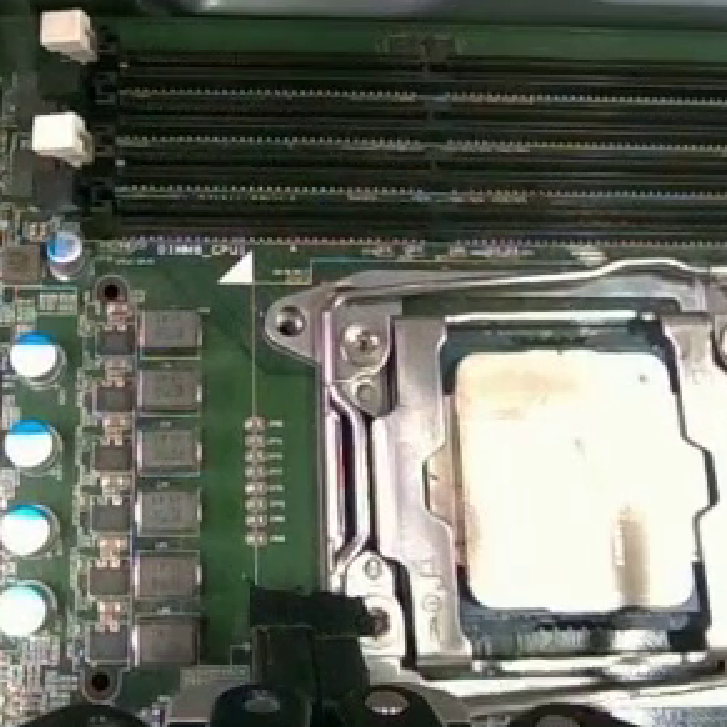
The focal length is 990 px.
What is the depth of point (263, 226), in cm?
18.7
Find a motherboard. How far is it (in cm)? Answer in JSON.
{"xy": [203, 395], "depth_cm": 17.9}
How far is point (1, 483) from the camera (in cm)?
17.2
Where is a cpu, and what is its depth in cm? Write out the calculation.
Pixel: (593, 480)
Edges: (577, 348), (577, 613)
Size in the image = 613 - 348 = 265 px
Real size ≈ 4.5 cm
Depth = focal length × real size / size in the image = 990 × 4.5 / 265 = 16.8 cm
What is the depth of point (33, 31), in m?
0.199
